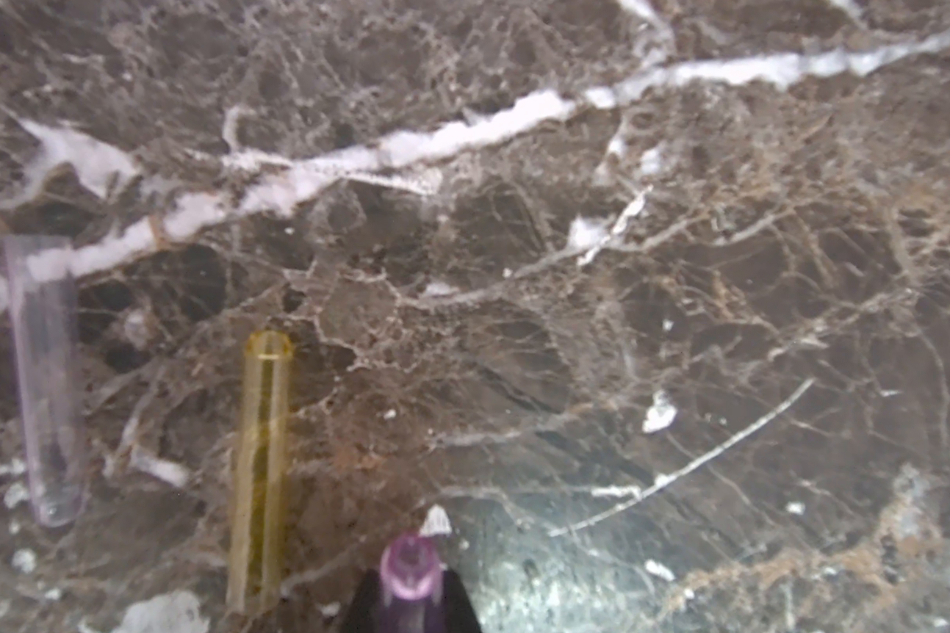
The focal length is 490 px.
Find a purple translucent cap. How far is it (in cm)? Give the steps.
Pixel: (409, 561)
Endpoints: (381, 561), (443, 573)
Apparent span = √((443 - 381)² + (573 - 561)²) = 63 px
Physical span ≈ 1.2 cm
Distance = focal length · physical span / apparent span = 490 · 1.2 / 63 = 9.3 cm
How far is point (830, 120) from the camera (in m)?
0.105
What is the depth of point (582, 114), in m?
0.099
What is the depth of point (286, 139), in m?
0.093
